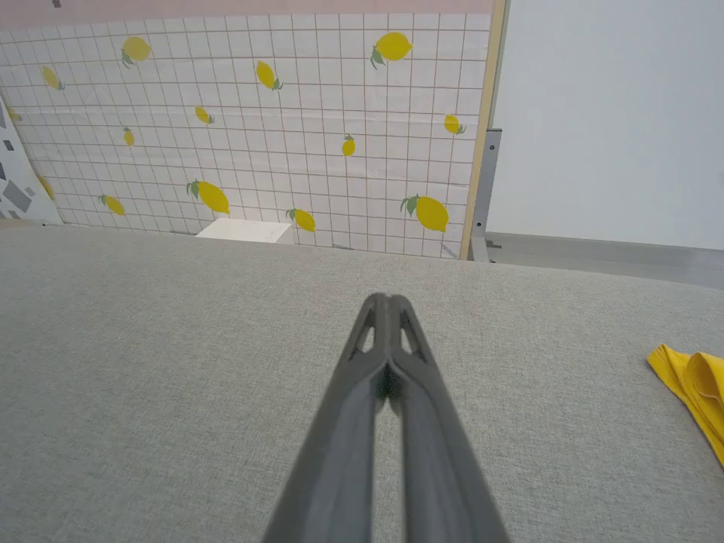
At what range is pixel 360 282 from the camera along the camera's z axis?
0.39 metres

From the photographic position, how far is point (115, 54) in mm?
873

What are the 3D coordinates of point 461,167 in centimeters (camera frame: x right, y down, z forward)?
(22.8, -23.6, 83.8)

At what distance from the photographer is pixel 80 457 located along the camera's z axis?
22.9 centimetres

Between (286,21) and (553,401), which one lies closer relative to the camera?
(553,401)

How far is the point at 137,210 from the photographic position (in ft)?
3.68

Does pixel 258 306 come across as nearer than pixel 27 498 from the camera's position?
No

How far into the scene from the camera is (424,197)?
2.937 ft

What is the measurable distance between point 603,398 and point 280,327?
25.2cm

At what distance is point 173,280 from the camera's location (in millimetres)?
393

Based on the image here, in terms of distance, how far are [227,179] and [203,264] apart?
63.8cm

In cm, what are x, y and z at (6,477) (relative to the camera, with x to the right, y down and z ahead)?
(-21.3, 12.3, 21.9)

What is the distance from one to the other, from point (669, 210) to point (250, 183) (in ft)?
3.64

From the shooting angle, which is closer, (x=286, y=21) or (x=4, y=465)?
(x=4, y=465)

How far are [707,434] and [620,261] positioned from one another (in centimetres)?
98.5

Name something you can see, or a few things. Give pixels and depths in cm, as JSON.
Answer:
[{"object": "tabletop", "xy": [118, 362], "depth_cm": 29.3}, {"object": "lemon-print panel", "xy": [268, 113], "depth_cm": 87.3}, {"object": "white wall", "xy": [667, 113], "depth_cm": 83.8}]

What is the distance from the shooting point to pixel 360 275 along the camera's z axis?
397 mm

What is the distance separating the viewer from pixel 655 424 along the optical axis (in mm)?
237
